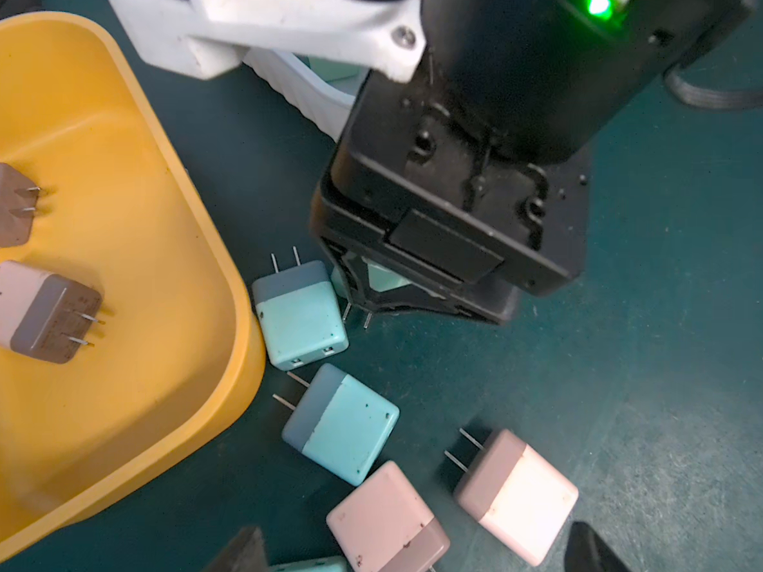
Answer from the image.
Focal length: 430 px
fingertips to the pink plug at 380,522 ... 4.4 in
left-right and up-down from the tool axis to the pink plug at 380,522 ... left 0.6 in / down 3.6 in
